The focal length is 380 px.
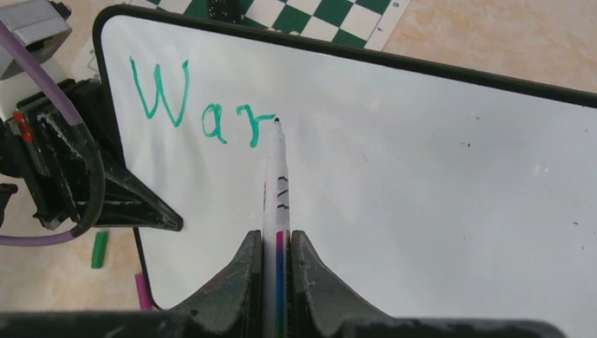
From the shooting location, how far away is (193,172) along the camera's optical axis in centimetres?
26.2

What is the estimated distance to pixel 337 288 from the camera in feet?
0.29

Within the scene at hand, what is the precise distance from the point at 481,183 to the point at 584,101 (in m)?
0.06

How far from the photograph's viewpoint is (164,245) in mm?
318

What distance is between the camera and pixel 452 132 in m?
0.21

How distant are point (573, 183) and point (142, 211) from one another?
281mm

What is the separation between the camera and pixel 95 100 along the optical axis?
0.27m

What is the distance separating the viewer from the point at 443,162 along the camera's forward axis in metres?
0.22

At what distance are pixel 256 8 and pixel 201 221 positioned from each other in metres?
0.30

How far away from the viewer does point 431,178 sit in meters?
0.22

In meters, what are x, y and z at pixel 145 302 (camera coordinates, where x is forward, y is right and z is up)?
(0.393, -0.166, -0.145)

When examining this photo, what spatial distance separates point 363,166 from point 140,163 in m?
0.16

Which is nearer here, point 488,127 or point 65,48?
point 488,127

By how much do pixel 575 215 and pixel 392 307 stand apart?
139 millimetres

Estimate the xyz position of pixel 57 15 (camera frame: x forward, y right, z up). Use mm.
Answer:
(236, -153, 98)

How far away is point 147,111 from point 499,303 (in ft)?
0.90

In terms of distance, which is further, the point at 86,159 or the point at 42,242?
the point at 42,242

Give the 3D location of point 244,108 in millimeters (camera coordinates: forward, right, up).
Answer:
(227, -32, 36)

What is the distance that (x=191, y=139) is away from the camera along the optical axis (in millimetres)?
248

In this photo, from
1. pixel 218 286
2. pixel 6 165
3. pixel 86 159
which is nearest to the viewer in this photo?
pixel 218 286

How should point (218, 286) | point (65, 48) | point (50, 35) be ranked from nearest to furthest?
point (218, 286) < point (50, 35) < point (65, 48)

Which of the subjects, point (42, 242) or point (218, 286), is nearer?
point (218, 286)

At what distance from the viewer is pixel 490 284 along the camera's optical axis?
0.824 feet
